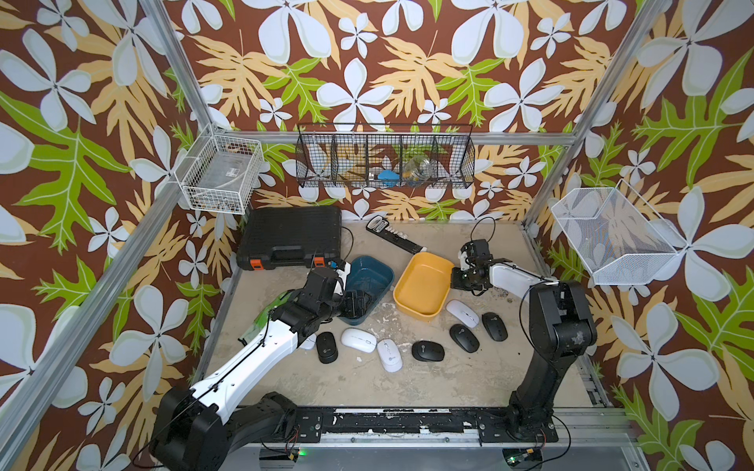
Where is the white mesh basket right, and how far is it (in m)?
(612, 232), 0.821 m
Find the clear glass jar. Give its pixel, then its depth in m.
(417, 172), 0.891 m
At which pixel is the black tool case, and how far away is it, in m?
(278, 236), 1.089 m
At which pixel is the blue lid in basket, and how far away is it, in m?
(390, 178), 0.954 m
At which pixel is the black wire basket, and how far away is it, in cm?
(355, 155), 98.8 cm
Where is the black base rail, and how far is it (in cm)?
(491, 425), 75.2 cm
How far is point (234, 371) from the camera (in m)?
0.46
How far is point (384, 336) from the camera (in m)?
0.91
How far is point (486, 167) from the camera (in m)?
1.06
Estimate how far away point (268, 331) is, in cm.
52.9
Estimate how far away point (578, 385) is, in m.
0.83
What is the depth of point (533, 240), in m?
1.23
